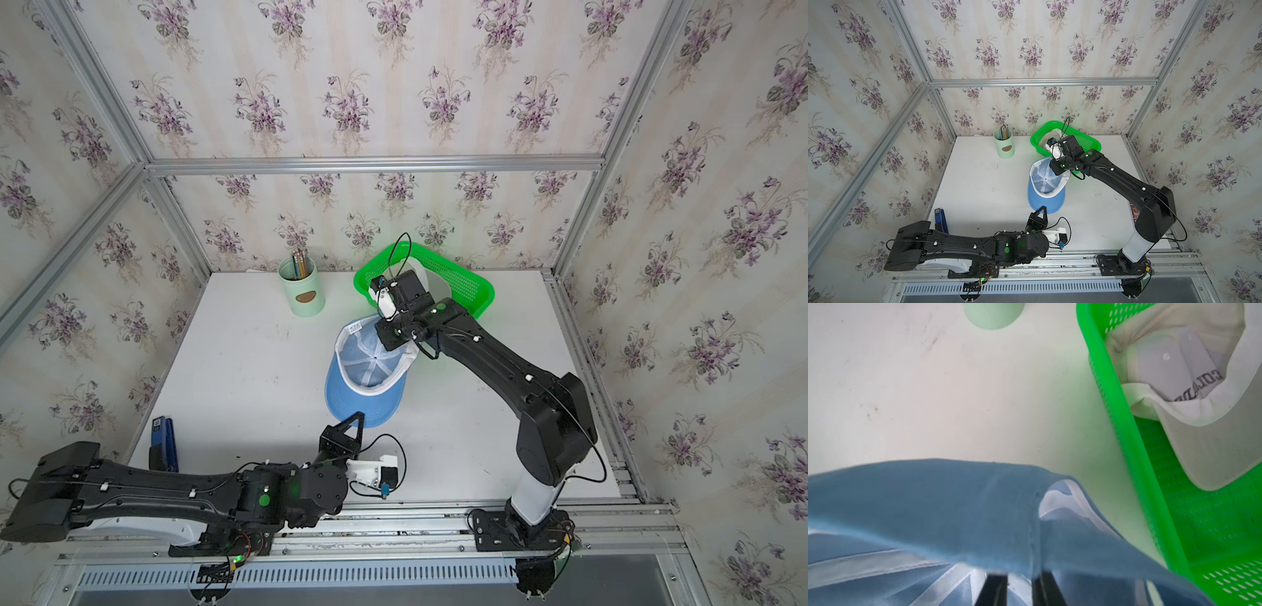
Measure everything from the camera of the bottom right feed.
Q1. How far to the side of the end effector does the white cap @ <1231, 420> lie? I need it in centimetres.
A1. 26.5cm to the right.

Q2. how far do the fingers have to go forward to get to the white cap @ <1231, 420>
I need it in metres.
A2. Roughly 0.186m.

